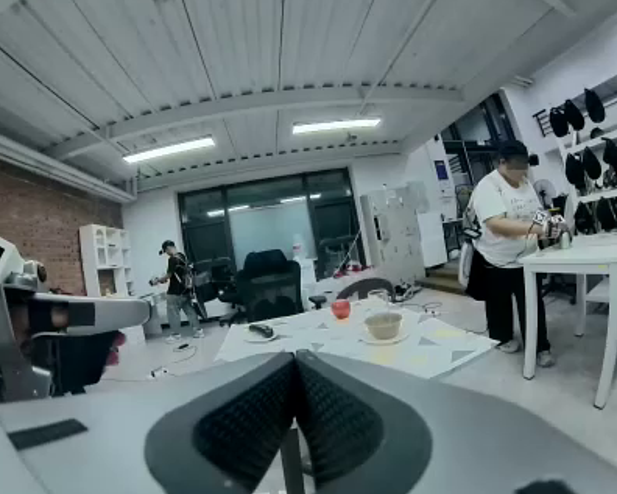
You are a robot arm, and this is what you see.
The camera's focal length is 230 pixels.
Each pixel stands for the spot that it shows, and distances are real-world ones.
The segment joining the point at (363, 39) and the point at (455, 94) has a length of 1.93 metres.
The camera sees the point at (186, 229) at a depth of 4.21 metres.
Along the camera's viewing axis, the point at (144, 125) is 2.16 metres out.
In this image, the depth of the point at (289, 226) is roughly 4.57 metres.
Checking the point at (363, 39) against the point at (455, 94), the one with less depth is the point at (363, 39).
